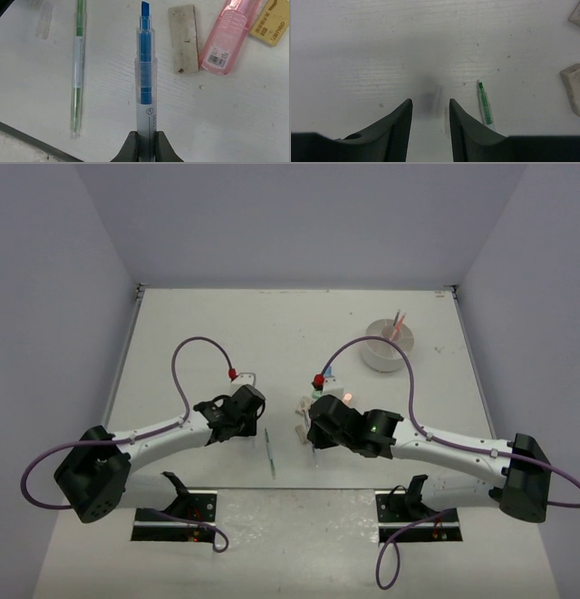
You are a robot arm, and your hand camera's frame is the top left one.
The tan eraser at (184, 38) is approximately 2 cm in width.
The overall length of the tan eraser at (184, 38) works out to 5 cm.
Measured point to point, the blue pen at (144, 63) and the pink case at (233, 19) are 12 cm apart.
